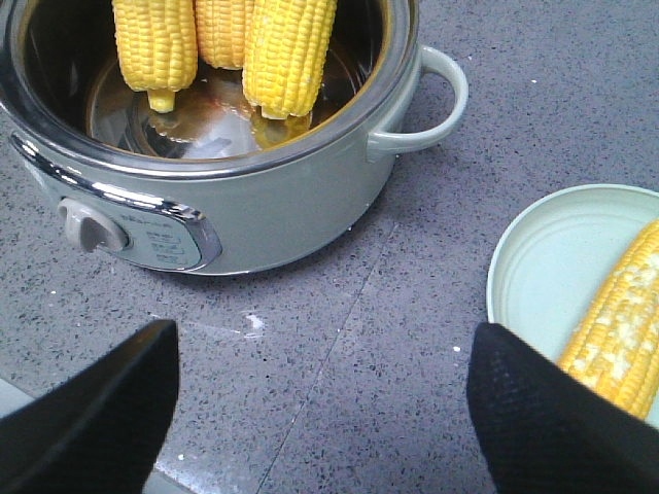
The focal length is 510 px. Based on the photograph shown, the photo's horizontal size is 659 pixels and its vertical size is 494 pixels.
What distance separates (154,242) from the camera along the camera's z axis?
10.68 inches

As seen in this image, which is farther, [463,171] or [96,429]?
[463,171]

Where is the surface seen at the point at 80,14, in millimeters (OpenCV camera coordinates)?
(-158, -136, 322)

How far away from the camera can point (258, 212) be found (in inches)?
10.48

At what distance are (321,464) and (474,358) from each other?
8.60 inches

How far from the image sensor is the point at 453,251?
1.221 feet

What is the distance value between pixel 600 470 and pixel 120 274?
0.336m

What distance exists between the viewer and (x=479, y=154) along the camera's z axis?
414mm

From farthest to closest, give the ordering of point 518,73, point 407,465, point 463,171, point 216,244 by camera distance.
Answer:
point 518,73 > point 463,171 > point 407,465 > point 216,244

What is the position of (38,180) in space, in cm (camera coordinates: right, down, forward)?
(-15.5, -2.7, 27.1)

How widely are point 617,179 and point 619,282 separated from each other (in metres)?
0.124

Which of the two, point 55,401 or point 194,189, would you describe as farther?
point 194,189

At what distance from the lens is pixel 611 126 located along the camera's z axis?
1.425ft

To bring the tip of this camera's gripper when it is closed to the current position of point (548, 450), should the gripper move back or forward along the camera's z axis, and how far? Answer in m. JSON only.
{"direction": "back", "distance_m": 0.036}

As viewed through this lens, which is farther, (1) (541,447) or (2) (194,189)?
(2) (194,189)

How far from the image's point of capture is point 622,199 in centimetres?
37.1

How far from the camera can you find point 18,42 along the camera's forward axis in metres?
0.273

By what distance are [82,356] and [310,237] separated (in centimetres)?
16.5

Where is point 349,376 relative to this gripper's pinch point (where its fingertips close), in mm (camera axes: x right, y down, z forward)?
(11, 63, 208)

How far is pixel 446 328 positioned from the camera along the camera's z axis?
1.132 ft

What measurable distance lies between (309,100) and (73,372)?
227 mm

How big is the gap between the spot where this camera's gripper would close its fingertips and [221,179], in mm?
141

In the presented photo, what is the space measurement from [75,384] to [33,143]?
0.677 ft

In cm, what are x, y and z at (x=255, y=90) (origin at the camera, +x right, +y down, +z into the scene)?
(-4.7, -8.8, 31.6)

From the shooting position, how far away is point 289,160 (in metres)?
0.243

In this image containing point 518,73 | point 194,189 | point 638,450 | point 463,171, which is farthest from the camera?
point 518,73

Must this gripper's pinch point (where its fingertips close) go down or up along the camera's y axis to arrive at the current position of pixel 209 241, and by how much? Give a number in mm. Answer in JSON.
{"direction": "up", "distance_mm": 25}
